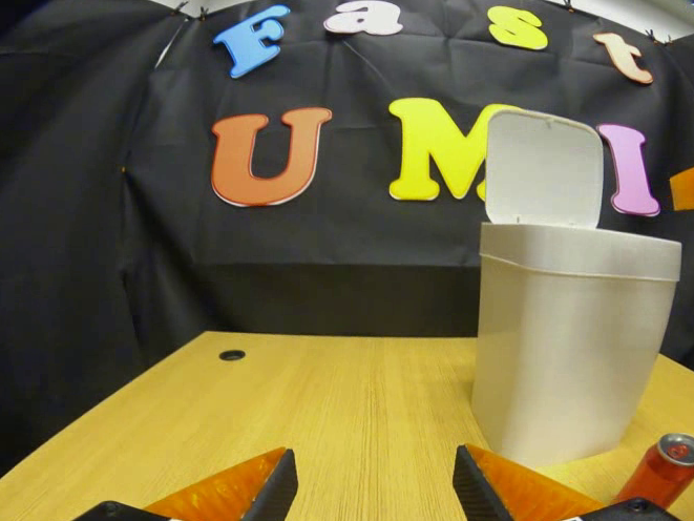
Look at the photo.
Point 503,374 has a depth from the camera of 272 millimetres.
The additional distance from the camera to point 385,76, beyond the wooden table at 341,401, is 299 millimetres.
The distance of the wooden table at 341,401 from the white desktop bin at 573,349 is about 307 millimetres.
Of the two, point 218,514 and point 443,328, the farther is point 443,328.
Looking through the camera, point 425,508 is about 200 millimetres away.
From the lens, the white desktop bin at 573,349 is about 218 millimetres away.
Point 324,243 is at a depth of 714 millimetres.
